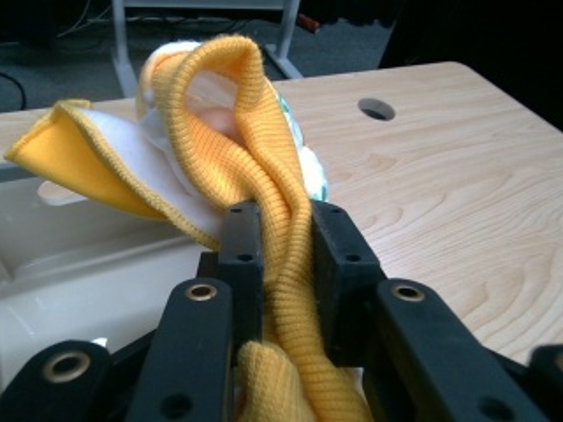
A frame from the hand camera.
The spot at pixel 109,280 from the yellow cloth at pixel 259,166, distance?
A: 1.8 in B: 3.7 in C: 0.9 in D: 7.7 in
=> D
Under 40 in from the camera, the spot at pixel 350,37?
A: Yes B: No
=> B
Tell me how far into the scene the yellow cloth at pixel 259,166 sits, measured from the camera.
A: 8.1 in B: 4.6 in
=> B
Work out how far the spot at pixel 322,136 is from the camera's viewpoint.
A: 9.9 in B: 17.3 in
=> B
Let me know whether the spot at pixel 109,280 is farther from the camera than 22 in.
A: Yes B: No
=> B
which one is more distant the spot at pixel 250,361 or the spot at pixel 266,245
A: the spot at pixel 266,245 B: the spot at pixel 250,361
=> A
